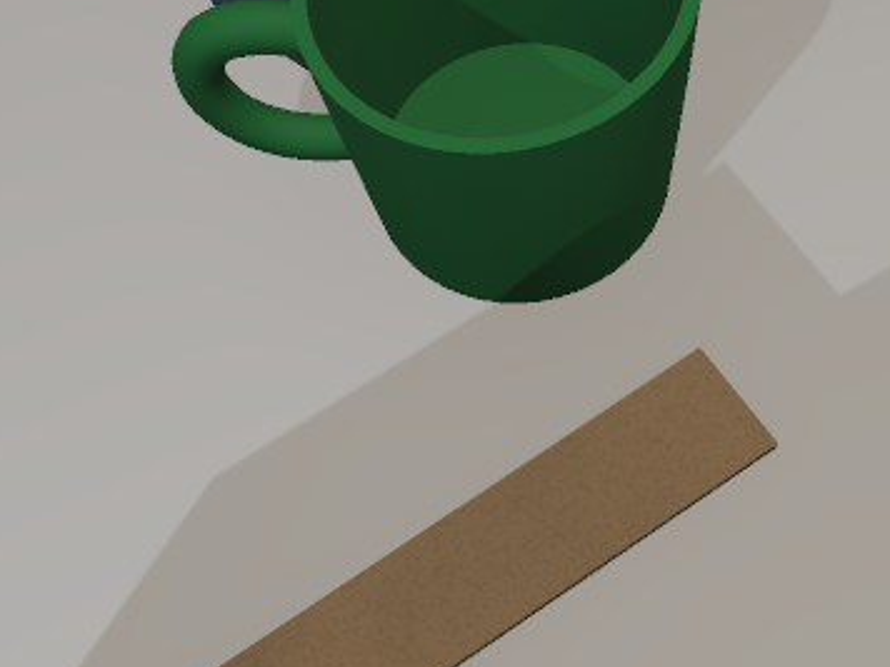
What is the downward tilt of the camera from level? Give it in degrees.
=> 65
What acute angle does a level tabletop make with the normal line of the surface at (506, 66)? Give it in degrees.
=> 90
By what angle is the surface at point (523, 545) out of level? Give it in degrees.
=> 0
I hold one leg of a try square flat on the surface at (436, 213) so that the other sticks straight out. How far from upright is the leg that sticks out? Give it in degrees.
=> 87
